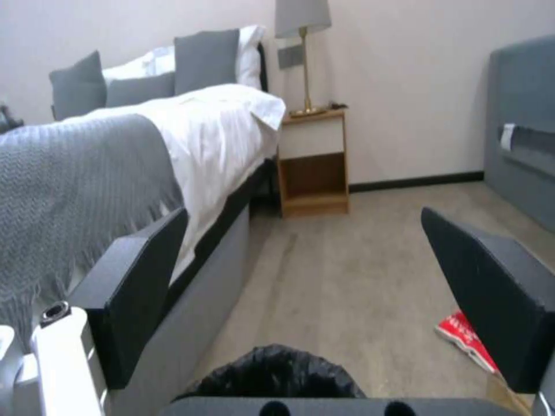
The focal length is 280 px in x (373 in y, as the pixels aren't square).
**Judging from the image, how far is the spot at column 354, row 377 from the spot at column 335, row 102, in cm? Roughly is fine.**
139 cm

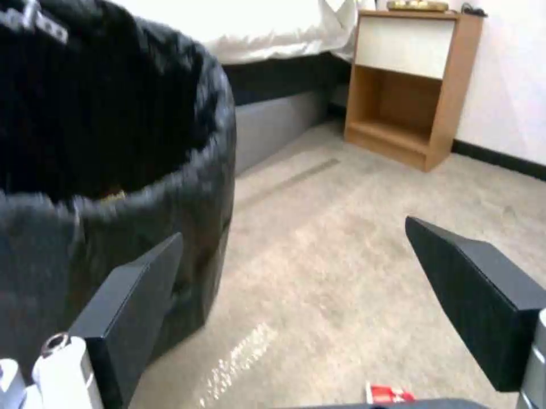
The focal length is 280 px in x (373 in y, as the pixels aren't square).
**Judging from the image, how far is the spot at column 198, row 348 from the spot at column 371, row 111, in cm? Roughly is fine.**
124 cm

